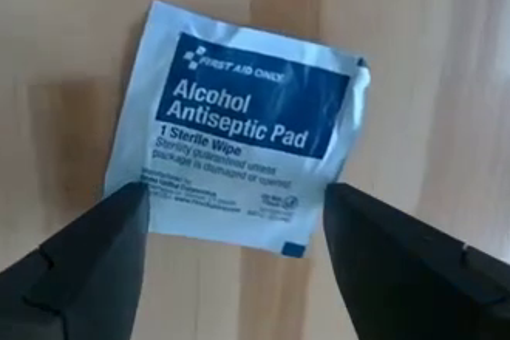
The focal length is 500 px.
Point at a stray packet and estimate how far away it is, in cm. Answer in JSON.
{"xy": [241, 115], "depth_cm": 10.2}
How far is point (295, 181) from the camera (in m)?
0.11
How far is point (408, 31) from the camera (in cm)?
10.1
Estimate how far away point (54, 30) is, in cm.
9.0
